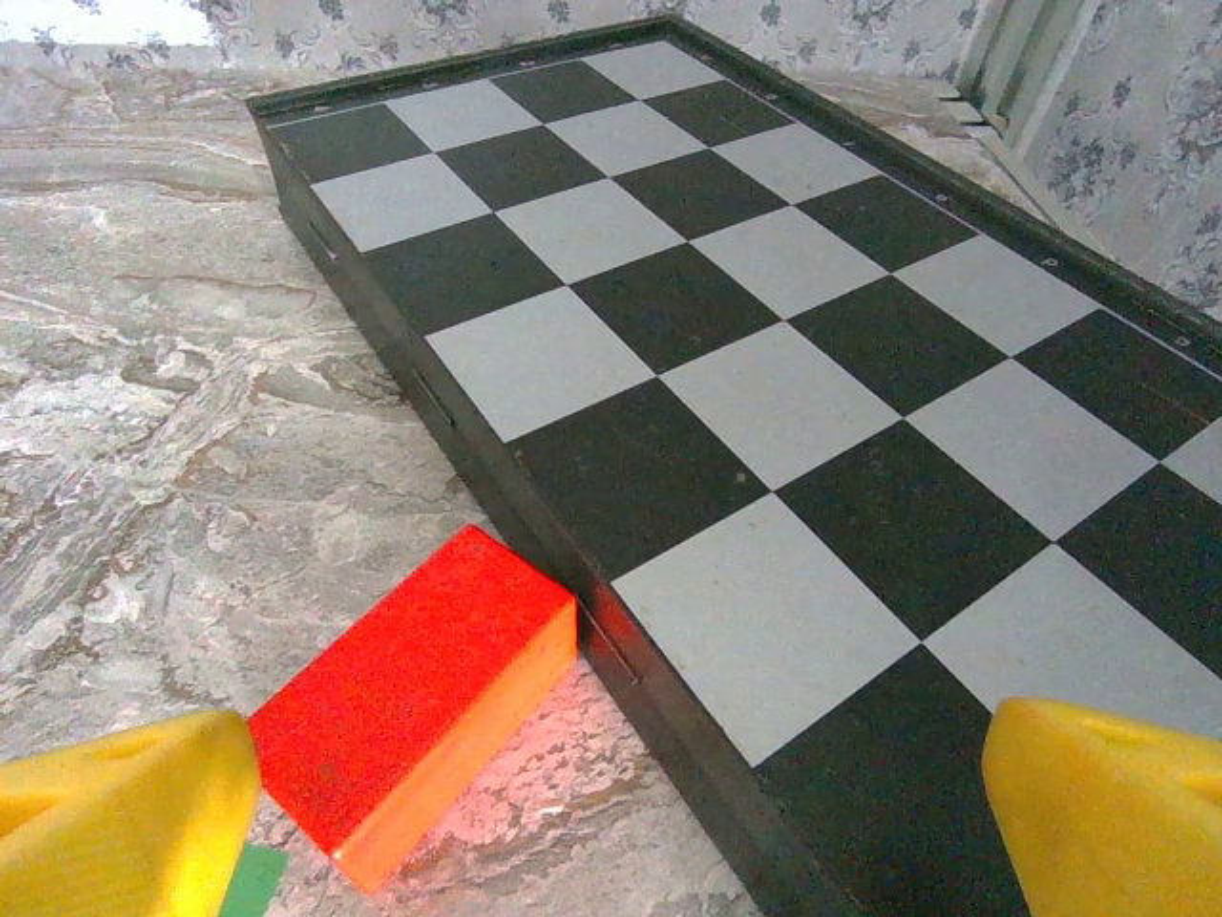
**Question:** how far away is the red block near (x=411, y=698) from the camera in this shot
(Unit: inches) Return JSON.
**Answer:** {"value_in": 5.2}

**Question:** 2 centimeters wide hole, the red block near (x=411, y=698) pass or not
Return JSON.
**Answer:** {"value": false}

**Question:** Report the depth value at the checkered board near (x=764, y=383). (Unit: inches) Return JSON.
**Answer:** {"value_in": 6.8}

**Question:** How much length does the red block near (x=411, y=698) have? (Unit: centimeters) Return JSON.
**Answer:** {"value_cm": 5.9}

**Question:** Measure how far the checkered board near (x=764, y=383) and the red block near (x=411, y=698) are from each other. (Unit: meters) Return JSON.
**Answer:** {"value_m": 0.102}

